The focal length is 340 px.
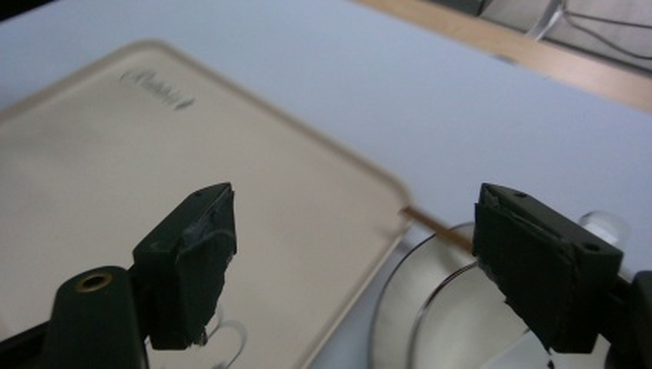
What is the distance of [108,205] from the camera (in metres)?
0.280

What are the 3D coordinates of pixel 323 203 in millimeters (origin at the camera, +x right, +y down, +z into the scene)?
(-1, 16, 276)

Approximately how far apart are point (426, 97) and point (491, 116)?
66mm

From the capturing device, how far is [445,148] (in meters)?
0.309

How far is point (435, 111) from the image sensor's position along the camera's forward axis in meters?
0.336

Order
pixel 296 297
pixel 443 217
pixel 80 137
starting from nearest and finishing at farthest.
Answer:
pixel 296 297
pixel 443 217
pixel 80 137

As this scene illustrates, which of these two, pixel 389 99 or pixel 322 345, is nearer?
pixel 322 345

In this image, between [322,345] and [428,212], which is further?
[428,212]

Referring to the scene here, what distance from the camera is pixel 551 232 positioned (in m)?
0.072

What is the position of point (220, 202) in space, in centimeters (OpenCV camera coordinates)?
(-2.7, 0.5, 8.6)

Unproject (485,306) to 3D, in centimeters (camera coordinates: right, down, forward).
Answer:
(8.7, 6.7, 18.1)

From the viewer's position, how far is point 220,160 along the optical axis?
30.4 centimetres

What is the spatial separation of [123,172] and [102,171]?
0.066 ft

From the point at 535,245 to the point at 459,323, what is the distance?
0.127 metres

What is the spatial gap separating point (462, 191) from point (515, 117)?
0.113 metres

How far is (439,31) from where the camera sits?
45.7cm

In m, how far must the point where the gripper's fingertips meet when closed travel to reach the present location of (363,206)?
0.162

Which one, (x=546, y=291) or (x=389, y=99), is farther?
(x=389, y=99)

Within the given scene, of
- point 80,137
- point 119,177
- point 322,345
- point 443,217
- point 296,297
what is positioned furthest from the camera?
point 80,137

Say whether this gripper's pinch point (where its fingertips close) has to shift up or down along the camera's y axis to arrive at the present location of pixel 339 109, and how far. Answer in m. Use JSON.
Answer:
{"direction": "up", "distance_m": 0.082}

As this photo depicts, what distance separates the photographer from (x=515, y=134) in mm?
317

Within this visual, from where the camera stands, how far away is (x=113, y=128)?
0.330m

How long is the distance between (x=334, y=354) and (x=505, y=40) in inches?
17.17

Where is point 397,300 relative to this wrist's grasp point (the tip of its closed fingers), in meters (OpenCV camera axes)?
(0.037, 0.067, 0.099)

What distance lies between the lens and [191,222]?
0.075 metres

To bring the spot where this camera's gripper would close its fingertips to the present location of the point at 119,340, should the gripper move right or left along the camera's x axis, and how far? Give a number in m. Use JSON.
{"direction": "left", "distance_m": 0.040}

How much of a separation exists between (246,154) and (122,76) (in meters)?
0.194
